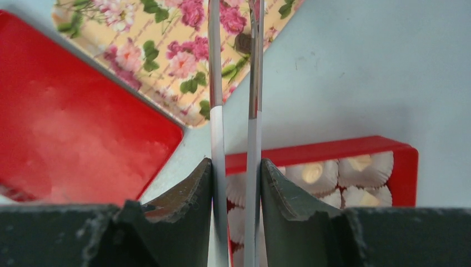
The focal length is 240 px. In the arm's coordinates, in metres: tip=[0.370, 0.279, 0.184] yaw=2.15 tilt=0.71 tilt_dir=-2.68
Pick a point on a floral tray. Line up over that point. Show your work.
Floral tray: pixel (143, 36)
Spot straight below the gripper: (224, 124)
Error right in the picture: about -0.096 m
Error up in the picture: about 0.111 m
Picture right, in the arm's axes = (cos(yaw), sin(yaw)) = (cos(2.15), sin(2.15)) = (-0.547, 0.837)
Picture up, in the arm's axes = (-sin(yaw), cos(yaw)) = (-0.837, -0.547)
Move = error right * picture right + error up * picture up = -0.096 * (-0.547, 0.837) + 0.111 * (-0.837, -0.547) = (-0.040, -0.141) m
New position = tip + move = (0.370, 0.279) + (-0.040, -0.141) = (0.330, 0.138) m
Length of the move = sqrt((-0.040)^2 + (-0.141)^2) = 0.147 m
Already lined up (within 0.02 m)? 0.147 >= 0.02, so no
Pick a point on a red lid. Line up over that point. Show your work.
Red lid: pixel (89, 143)
Spot straight below the gripper: (224, 124)
Error right in the picture: about -0.177 m
Error up in the picture: about -0.020 m
Picture right, in the arm's axes = (cos(yaw), sin(yaw)) = (cos(2.15), sin(2.15)) = (-0.547, 0.837)
Picture up, in the arm's axes = (-sin(yaw), cos(yaw)) = (-0.837, -0.547)
Move = error right * picture right + error up * picture up = -0.177 * (-0.547, 0.837) + (-0.020) * (-0.837, -0.547) = (0.114, -0.137) m
New position = tip + move = (0.370, 0.279) + (0.114, -0.137) = (0.484, 0.142) m
Length of the move = sqrt(0.114^2 + (-0.137)^2) = 0.178 m
Already lined up (within 0.02 m)? 0.178 >= 0.02, so no
